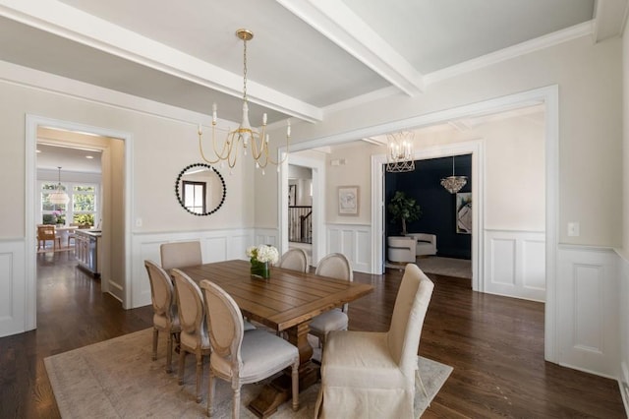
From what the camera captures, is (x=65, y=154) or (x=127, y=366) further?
(x=65, y=154)

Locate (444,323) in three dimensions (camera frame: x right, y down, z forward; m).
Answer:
(1.52, 1.32, 3.34)

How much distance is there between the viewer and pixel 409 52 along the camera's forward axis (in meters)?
2.73

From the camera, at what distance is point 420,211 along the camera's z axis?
866 cm

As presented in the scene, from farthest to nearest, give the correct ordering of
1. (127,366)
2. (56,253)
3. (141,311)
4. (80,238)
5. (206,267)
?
(56,253) > (80,238) > (141,311) > (206,267) > (127,366)

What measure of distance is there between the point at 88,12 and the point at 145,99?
1.83 m

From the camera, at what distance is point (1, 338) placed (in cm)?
291

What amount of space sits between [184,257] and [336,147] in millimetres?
4219

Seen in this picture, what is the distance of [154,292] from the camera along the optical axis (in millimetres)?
2396

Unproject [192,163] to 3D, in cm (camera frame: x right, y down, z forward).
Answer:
(-189, -71, 445)

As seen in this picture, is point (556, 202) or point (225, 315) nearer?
point (225, 315)

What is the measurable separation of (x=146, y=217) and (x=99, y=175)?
9086 mm

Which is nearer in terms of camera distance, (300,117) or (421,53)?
(421,53)

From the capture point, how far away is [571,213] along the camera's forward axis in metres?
2.41

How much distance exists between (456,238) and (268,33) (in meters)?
7.62

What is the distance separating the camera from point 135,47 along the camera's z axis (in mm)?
2414

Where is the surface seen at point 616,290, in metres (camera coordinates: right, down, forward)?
(2.33, 0.63, 2.22)

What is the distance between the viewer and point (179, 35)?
2461mm

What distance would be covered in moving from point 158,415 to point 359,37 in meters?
3.00

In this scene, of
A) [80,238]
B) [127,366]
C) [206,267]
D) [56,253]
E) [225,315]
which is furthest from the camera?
[56,253]

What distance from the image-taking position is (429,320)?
3430mm

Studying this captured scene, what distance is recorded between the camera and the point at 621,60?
2199mm

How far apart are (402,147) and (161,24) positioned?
11.8 ft
